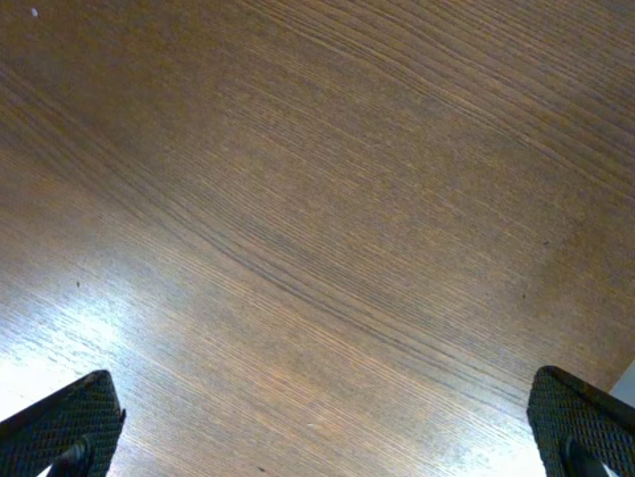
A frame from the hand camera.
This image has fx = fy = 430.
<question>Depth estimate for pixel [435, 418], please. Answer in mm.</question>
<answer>Maybe 313 mm.</answer>
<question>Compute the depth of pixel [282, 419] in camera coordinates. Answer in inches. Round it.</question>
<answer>Somewhere near 13 in.</answer>
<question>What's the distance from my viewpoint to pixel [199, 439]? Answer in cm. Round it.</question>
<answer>Maybe 35 cm.</answer>
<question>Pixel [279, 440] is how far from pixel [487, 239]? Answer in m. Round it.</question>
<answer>I get 0.22 m.</answer>
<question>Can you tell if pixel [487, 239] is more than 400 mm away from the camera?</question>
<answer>no</answer>
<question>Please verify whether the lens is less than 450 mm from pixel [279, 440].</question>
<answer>yes</answer>
